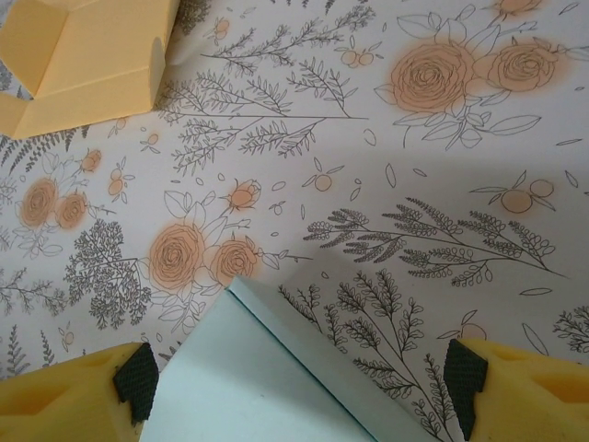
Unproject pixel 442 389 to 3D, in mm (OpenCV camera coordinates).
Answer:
(59, 69, 145)

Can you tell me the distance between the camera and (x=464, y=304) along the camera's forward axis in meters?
0.151

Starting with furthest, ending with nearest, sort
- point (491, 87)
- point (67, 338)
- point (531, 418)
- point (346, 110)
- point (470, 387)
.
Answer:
point (67, 338) → point (346, 110) → point (491, 87) → point (470, 387) → point (531, 418)

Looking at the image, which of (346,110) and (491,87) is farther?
(346,110)

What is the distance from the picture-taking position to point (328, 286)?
0.572 ft

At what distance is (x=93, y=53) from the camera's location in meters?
0.296

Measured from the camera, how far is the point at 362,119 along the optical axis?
0.193 m

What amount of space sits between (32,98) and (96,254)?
0.189 metres

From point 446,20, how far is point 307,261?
14.8 cm

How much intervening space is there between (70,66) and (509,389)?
36.8cm

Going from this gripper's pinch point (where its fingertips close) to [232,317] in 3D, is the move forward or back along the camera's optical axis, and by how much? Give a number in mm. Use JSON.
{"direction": "forward", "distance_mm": 48}

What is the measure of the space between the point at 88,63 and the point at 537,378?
351mm

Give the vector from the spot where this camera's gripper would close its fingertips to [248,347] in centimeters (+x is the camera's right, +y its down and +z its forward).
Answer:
(-2.0, 1.2, 4.2)

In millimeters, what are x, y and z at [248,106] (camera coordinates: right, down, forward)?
(-30, -71, 224)

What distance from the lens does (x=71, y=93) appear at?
0.282 m

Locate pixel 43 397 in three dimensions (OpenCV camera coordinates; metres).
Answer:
(-0.050, 0.035, 0.070)

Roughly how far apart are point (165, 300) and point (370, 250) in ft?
0.398

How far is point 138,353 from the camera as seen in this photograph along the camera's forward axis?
0.085m

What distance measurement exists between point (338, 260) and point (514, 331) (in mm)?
79

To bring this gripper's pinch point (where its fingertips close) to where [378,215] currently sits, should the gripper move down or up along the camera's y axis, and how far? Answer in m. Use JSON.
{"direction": "up", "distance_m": 0.038}

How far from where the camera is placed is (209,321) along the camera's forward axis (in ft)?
0.469

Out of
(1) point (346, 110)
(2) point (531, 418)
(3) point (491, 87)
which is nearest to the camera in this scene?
(2) point (531, 418)

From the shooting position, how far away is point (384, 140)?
18.4cm

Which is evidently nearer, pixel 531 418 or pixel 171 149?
pixel 531 418

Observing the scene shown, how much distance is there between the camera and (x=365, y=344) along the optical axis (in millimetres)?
161

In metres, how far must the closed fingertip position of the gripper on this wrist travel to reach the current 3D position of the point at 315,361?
0.040

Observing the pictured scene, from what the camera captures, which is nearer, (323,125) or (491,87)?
(491,87)
